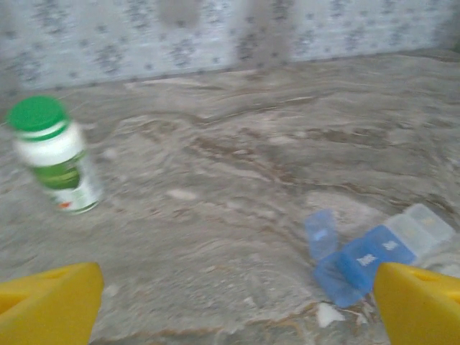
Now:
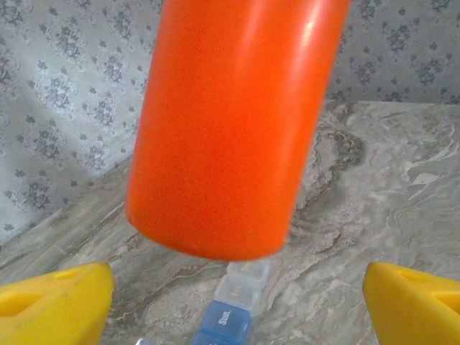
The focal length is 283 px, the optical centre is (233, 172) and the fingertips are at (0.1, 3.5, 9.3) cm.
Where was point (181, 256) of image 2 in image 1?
[353, 173]
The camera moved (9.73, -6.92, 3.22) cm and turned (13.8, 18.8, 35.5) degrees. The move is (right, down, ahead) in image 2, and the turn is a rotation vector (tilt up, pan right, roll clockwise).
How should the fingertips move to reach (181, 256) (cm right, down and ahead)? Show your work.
Match in image 1: (353, 173)
Lens distortion: small
Corrected for the turn = (353, 173) rotated by (-13.8, -18.8, -35.5) degrees = (259, 197)
Disparity in x = 259 − 181 = 78 px
Pixels from centre = 259 − 233 = 26 px
Depth = (focal length × move right − pixels from centre × move ahead) / disparity = (283 × 9.73 − 26 × 3.22) / 78 = (2753.59 − 83.72) / 78 = 2669.87 / 78 = 34.2 cm
Right of the camera = (x − centre x) × depth / focal length = (181 − 233) × 34.2 / 283 = -6.3 cm
Down from the camera = (y − centre y) × depth / focal length = (256 − 172) × 34.2 / 283 = 10.2 cm
Offset = (right, down, depth) − fingertips = (-6.3, 10.2, 34.2) − (0.1, 3.5, 9.3) = (-6.4, 6.7, 24.9) cm
Between the fingers? no
